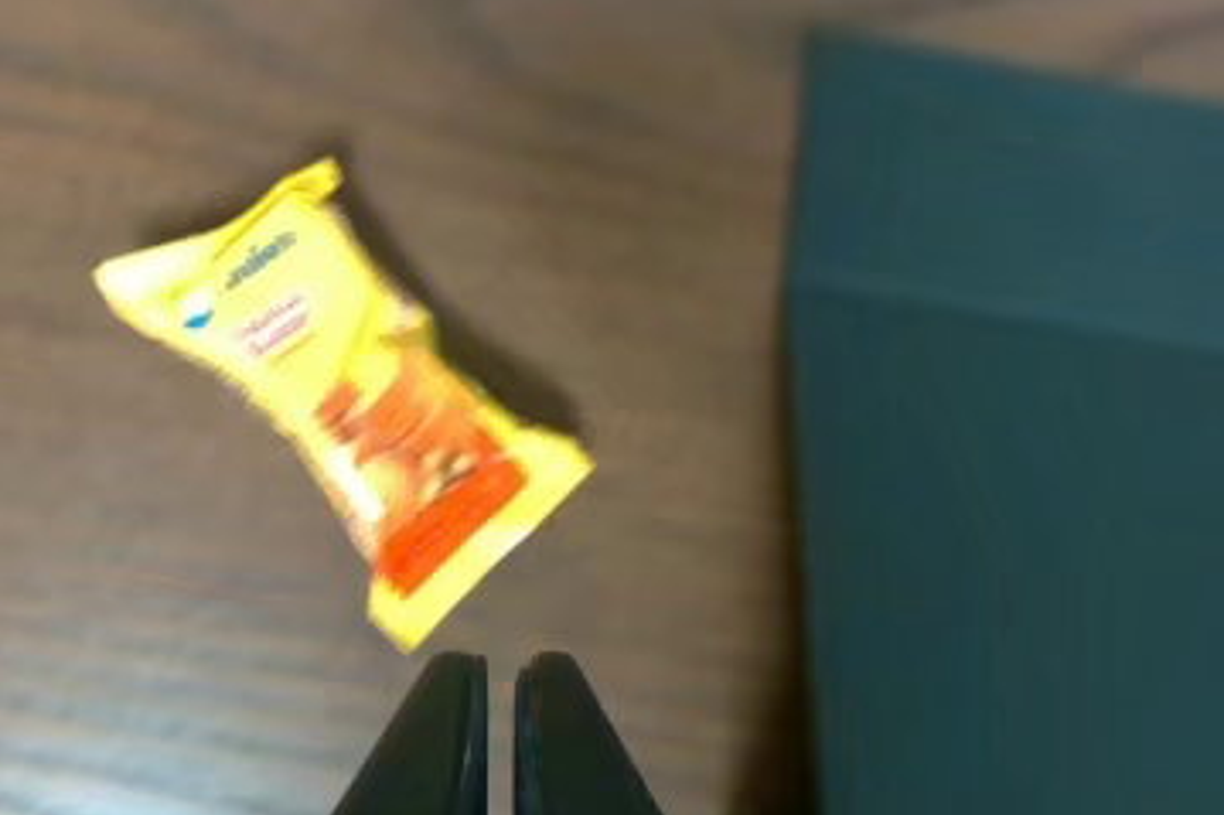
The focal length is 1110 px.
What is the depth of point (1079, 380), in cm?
31.8
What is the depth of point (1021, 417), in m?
0.31
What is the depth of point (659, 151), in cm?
32.2
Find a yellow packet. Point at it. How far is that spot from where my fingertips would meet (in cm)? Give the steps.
Where the fingertips would meet: pixel (486, 706), depth ~ 9.5 cm
Yellow packet: pixel (264, 294), depth ~ 27.9 cm
Ahead = object depth - fingertip depth = 27.9 - 9.5 = 18.4 cm
Right of the fingertips ~ -5.8 cm
Down from the fingertips ~ -3.9 cm
Total distance = sqrt(ahead**2 + right**2 + down**2) = sqrt(18.4**2 + (-5.8)**2 + (-3.9)**2) = 19.7 cm
